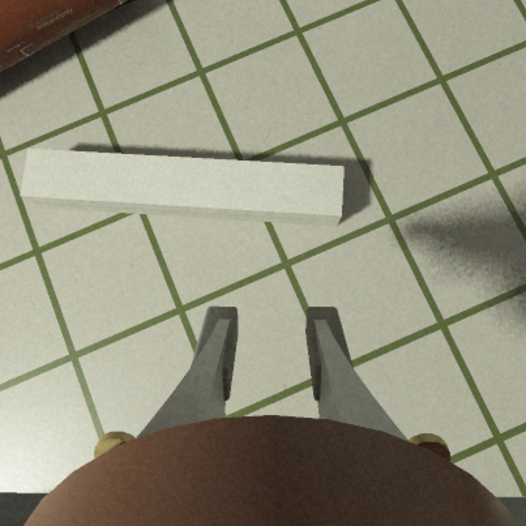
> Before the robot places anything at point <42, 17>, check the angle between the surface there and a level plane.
approximately 87°
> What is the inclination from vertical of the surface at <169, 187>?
approximately 90°
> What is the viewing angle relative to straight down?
approximately 9°
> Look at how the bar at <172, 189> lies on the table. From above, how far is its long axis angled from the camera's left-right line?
approximately 4°
